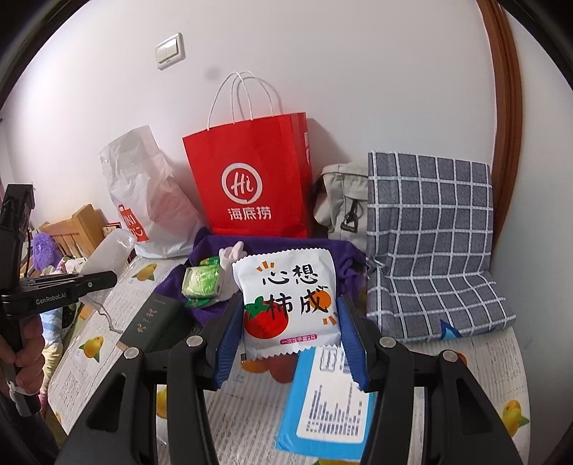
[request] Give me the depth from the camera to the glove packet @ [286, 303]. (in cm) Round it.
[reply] 11cm
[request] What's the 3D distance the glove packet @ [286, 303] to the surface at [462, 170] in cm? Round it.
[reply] 38cm
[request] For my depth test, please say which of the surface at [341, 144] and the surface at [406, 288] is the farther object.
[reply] the surface at [341, 144]
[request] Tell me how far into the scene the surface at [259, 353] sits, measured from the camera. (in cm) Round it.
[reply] 10cm
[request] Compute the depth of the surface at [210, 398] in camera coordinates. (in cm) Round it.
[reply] 23cm
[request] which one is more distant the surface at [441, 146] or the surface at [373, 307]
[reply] the surface at [441, 146]
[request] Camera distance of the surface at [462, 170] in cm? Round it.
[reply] 29cm
